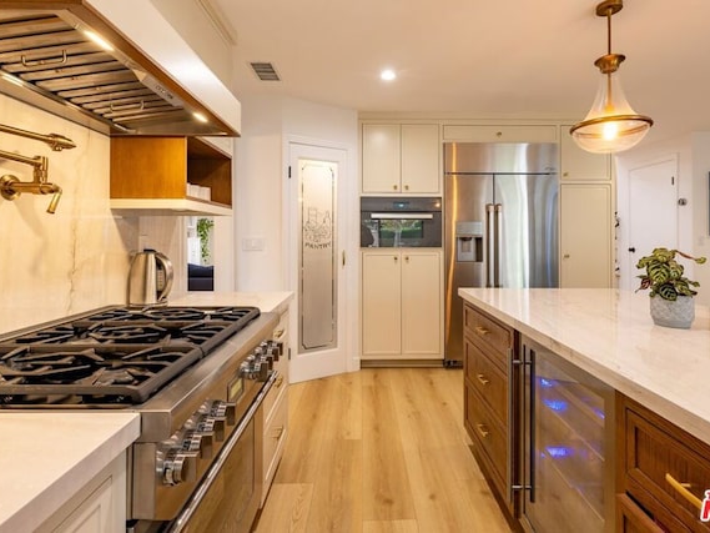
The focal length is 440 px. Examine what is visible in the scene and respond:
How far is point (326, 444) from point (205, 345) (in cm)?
168

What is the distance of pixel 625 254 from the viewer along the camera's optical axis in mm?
6154

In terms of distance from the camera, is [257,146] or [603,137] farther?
[257,146]

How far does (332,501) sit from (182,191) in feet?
4.94

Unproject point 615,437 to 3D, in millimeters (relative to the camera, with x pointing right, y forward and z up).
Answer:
(594, 993, -389)

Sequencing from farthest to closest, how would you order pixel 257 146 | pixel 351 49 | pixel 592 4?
pixel 257 146 > pixel 351 49 > pixel 592 4

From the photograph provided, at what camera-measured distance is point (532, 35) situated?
2.76 metres

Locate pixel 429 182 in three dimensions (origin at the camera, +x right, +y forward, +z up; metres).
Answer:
(0.73, 4.27, 0.81)

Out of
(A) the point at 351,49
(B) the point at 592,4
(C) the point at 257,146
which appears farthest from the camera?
(C) the point at 257,146

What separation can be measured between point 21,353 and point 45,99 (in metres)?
0.78

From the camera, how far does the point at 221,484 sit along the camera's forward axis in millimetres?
1092

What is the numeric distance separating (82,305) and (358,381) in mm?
2570

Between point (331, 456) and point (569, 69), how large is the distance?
3.17 metres

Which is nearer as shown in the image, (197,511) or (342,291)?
(197,511)

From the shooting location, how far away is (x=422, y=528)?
180 cm

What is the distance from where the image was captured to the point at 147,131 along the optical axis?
1735mm

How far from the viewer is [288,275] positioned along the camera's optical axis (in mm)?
3730

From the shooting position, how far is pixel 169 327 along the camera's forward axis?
1.40 metres

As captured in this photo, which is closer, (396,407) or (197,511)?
(197,511)

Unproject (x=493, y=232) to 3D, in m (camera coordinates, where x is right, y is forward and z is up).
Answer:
(1.32, 4.19, 0.32)

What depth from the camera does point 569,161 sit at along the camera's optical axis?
4295mm

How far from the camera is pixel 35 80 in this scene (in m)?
1.20

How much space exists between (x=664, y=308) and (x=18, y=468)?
65.4 inches
